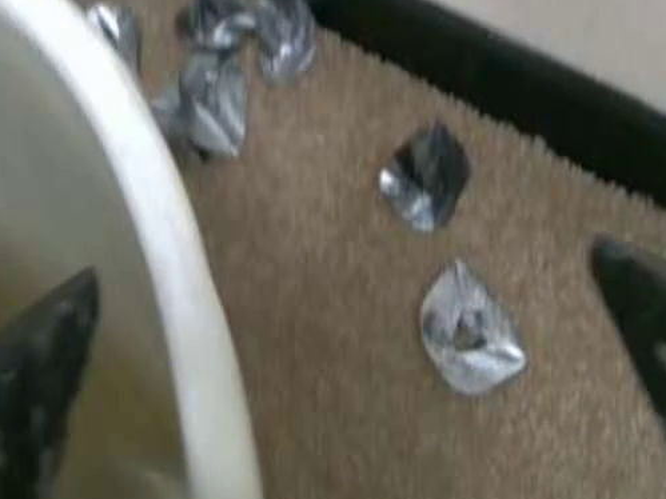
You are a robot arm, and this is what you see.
I want to know how far the spot at (493,399) is from the camera.
That's 375mm.
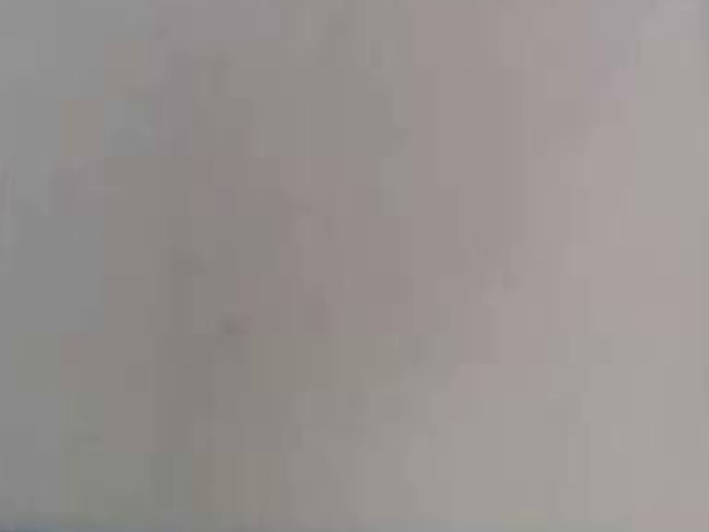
I want to know how far the spot at (36,183) is from the camera.
That's 459mm.
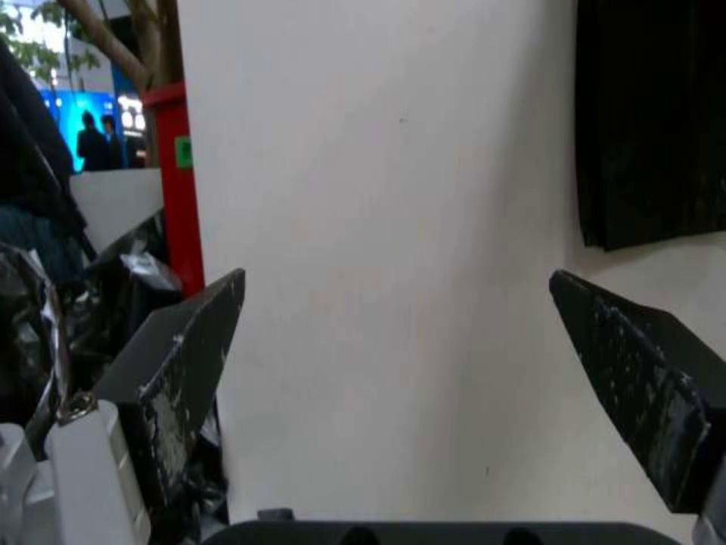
I want to know how far the spot at (382,94) is from the camera.
That's 420mm.
